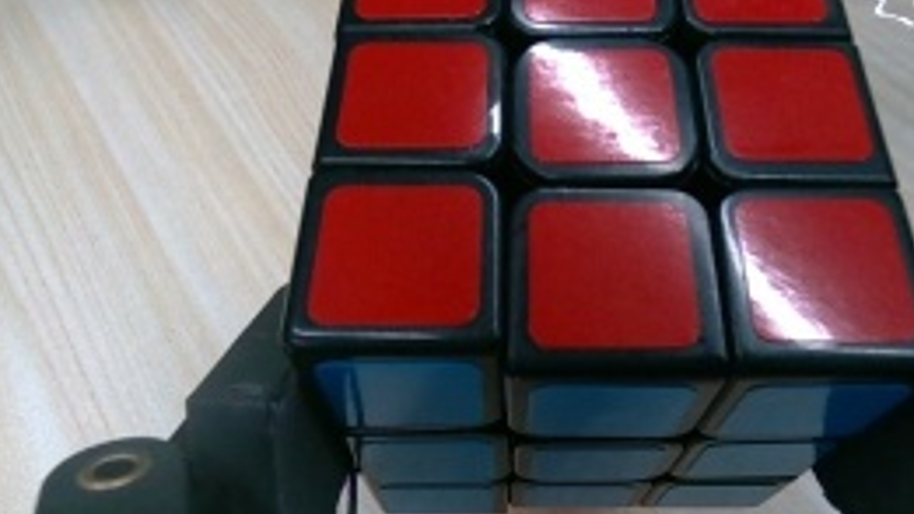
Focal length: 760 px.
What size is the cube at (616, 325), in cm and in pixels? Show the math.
True size ≈ 2.4 cm
Endpoints: (616, 194), (616, 435)
Size in pixels = 435 − 194 = 241 px
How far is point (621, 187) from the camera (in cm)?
7.6
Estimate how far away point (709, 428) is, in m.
0.078
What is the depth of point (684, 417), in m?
0.076
